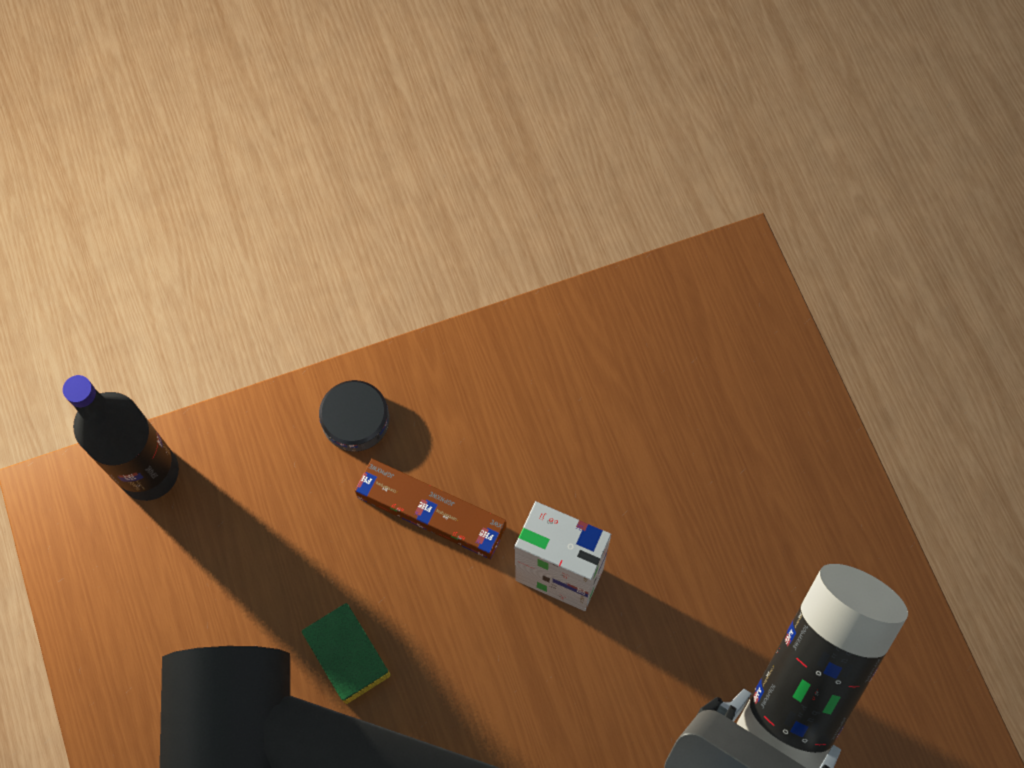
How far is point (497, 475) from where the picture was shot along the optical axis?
69.72 inches

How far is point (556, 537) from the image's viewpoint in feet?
5.131

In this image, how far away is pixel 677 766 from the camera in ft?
4.145

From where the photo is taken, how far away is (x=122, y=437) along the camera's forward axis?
1.581 metres

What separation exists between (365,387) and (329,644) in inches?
12.60

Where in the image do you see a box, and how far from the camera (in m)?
[431,508], 1.721 m

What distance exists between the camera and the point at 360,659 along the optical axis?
5.444 ft

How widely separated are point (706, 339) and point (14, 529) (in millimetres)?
894

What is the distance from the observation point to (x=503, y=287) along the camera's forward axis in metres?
2.890

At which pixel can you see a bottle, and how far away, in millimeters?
[121, 440], 1582 millimeters

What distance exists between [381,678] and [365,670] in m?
0.023

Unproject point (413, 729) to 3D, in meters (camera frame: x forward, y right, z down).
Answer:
(1.666, -0.115, 0.403)

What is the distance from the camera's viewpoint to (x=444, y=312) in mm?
2872

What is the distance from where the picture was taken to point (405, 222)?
2942 mm

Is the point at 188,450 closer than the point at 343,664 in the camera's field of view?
No

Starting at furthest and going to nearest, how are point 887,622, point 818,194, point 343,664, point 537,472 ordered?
point 818,194 → point 537,472 → point 343,664 → point 887,622

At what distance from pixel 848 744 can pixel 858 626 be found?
1.405 ft

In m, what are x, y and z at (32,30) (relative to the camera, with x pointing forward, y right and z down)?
(3.111, -1.044, -0.769)

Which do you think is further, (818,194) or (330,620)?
(818,194)
